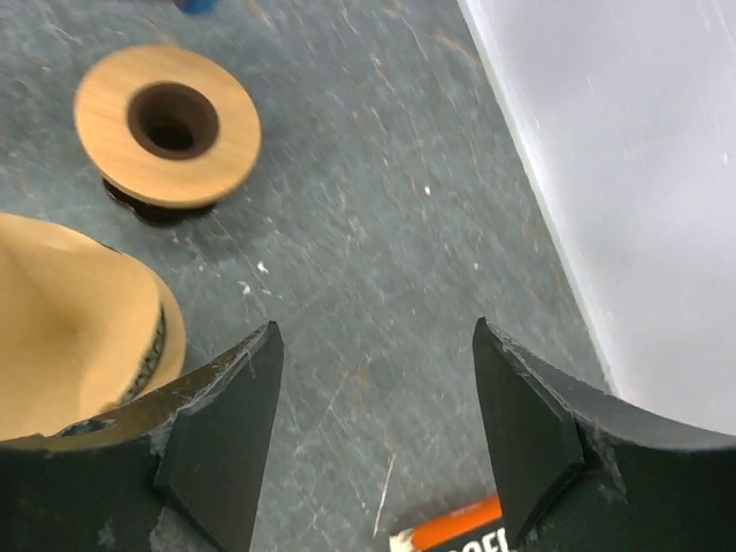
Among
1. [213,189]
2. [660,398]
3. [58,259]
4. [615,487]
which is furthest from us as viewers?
[660,398]

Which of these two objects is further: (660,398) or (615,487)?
(660,398)

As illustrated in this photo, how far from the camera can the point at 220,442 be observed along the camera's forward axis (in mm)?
93

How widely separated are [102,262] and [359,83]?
0.387m

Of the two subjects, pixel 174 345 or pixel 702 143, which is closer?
pixel 174 345

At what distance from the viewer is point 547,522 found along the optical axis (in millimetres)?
84

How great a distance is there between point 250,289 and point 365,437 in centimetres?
16.8

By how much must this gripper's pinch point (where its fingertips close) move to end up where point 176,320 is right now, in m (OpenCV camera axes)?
(-0.121, 0.010, 0.161)

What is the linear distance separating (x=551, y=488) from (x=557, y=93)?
58.6 cm

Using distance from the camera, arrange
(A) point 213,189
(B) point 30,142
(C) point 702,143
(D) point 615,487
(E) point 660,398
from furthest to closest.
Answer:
(E) point 660,398 > (C) point 702,143 > (B) point 30,142 > (A) point 213,189 > (D) point 615,487

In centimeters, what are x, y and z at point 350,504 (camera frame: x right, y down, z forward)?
(-1.5, 19.8, 42.9)

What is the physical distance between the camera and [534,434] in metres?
0.091

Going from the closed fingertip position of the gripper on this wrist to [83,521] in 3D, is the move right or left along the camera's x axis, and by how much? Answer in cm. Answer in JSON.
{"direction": "left", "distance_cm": 3.5}

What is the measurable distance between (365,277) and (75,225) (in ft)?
0.815

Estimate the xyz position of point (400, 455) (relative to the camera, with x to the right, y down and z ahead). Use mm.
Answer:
(31, 166, 458)

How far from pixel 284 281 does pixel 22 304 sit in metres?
0.224

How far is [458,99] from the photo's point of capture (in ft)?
1.937

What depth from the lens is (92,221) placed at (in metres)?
0.404

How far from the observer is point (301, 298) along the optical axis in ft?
1.499

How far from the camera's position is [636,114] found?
0.500 metres

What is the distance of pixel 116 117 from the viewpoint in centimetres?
33.6

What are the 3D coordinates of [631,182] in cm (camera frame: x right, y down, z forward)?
(28.3, -10.1, 52.2)

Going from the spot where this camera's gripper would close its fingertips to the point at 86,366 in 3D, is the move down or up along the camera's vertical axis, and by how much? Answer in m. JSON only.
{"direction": "down", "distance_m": 0.031}

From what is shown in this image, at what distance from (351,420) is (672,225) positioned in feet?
1.232

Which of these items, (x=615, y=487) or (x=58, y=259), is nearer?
(x=615, y=487)

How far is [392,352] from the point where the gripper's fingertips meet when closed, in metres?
0.335

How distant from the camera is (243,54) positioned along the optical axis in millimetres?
493
